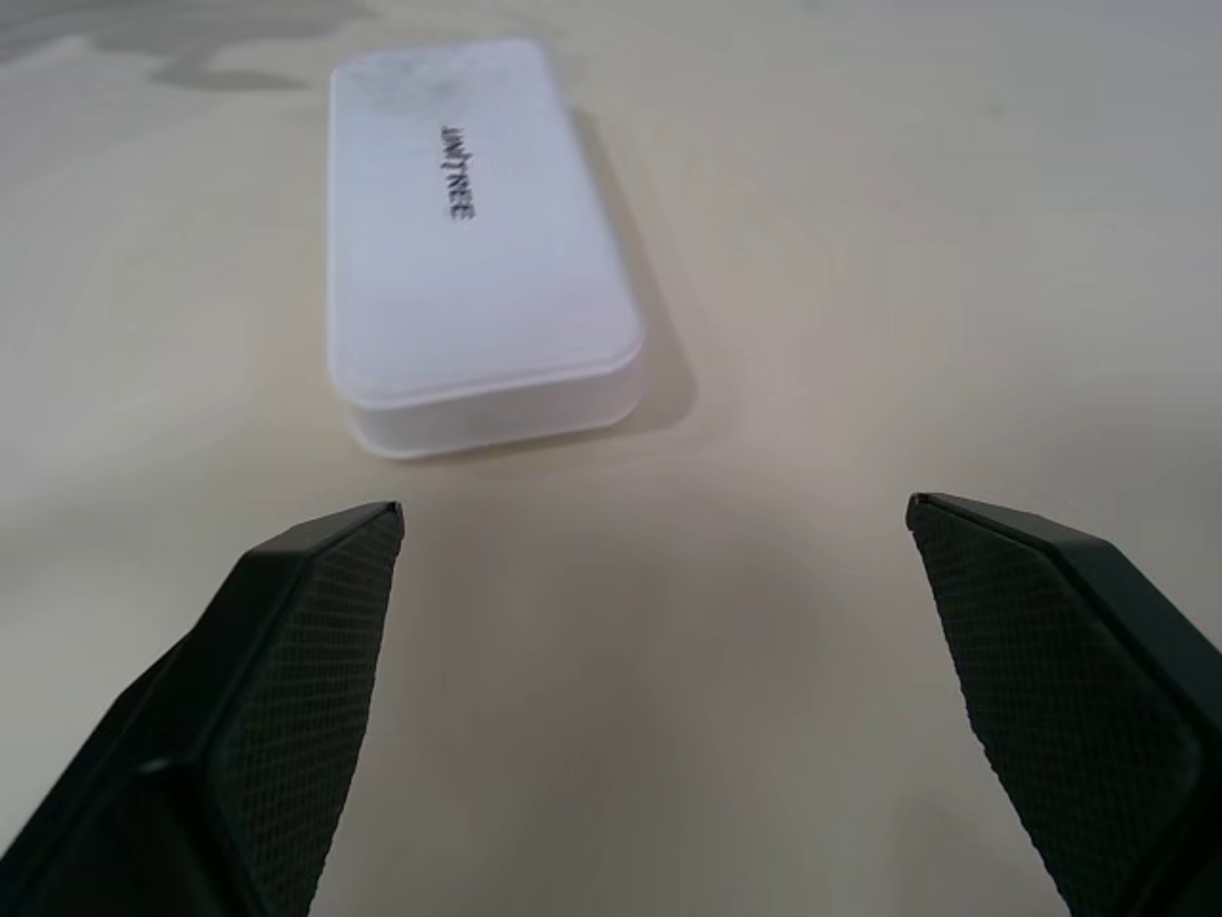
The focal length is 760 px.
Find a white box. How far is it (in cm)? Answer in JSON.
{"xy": [485, 319], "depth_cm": 16.3}
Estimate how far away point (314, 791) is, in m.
0.07
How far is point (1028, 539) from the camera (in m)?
0.07
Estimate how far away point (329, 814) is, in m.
0.07
